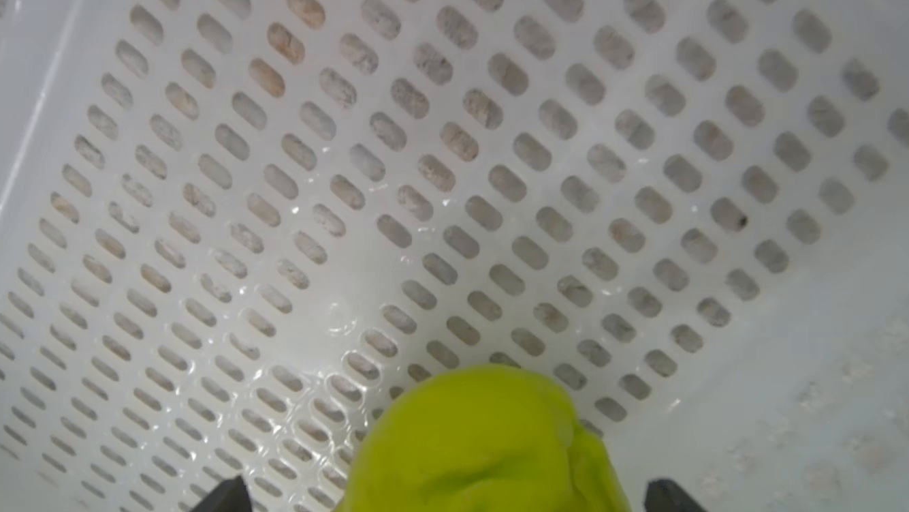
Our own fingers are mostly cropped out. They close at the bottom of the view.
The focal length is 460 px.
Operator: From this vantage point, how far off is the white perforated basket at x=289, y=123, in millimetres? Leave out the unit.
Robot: 128
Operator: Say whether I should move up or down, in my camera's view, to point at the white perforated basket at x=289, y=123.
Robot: up
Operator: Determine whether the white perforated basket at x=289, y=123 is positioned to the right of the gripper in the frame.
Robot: no
